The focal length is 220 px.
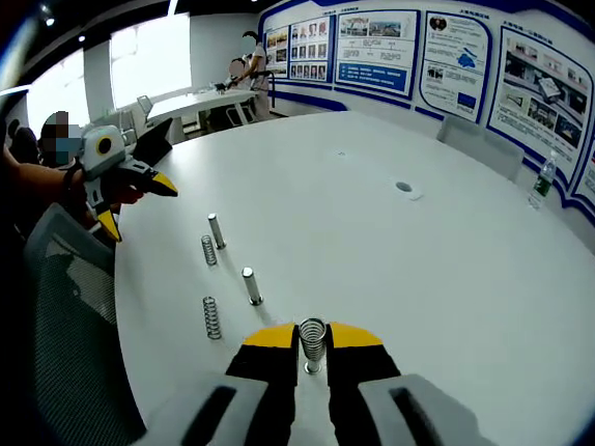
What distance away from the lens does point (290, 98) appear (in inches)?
139.68

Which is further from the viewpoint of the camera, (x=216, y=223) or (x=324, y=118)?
(x=324, y=118)

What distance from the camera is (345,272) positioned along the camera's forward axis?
0.916 ft

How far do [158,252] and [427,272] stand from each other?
1.367 ft

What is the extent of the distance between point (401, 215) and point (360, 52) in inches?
104.01

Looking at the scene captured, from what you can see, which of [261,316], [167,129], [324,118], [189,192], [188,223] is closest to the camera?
[261,316]

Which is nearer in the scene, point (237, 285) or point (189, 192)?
point (237, 285)

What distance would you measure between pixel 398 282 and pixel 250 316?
0.632ft

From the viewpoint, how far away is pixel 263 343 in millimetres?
80

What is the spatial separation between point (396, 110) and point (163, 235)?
2460 mm

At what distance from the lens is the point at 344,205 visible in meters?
0.394

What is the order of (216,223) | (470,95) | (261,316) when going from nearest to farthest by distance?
(261,316) < (216,223) < (470,95)

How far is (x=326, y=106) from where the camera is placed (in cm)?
290.6

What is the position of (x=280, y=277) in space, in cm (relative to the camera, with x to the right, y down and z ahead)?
(-2.2, 7.0, 27.5)

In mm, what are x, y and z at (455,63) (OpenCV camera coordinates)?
(1381, -1438, 1163)

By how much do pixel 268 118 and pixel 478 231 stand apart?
107.08 inches

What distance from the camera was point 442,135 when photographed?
798mm

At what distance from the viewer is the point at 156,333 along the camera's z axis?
0.201 metres

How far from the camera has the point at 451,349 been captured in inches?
6.99

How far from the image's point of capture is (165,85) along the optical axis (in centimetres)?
315.4

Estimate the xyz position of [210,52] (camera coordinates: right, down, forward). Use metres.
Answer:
(-1.882, -3.509, 3.244)

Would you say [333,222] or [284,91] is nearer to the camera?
[333,222]

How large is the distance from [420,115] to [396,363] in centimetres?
233.0
